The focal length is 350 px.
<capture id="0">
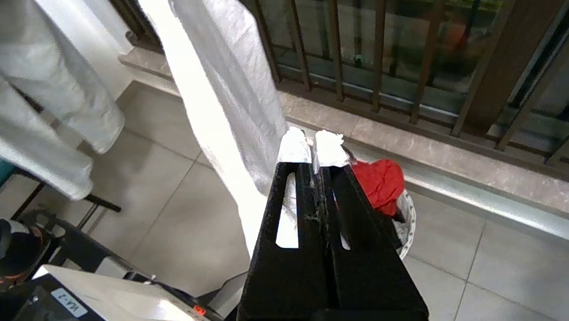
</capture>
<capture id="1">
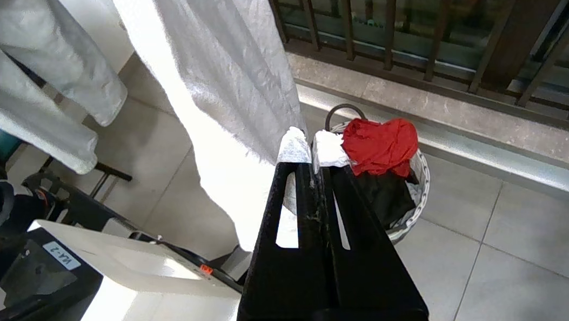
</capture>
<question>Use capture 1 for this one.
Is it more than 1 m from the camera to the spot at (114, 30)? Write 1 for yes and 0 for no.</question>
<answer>1</answer>
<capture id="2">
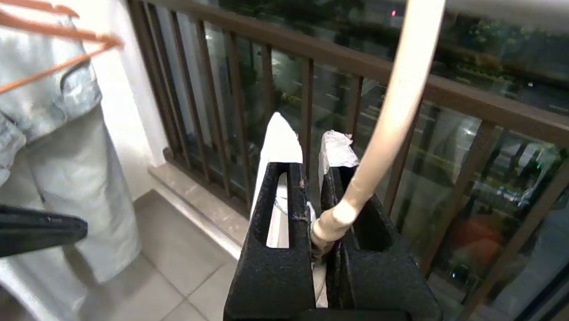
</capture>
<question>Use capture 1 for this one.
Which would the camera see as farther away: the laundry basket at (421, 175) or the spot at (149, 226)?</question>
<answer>The spot at (149, 226)</answer>
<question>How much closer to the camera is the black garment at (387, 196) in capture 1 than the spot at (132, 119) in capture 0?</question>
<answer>0.94 m</answer>
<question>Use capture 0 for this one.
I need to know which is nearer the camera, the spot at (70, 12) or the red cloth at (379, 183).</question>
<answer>The red cloth at (379, 183)</answer>
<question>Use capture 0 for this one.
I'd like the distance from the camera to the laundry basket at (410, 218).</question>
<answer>0.99 m</answer>
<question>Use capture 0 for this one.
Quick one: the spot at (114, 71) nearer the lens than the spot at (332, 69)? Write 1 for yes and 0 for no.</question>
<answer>0</answer>
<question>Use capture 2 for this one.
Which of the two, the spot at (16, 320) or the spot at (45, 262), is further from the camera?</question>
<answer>The spot at (16, 320)</answer>
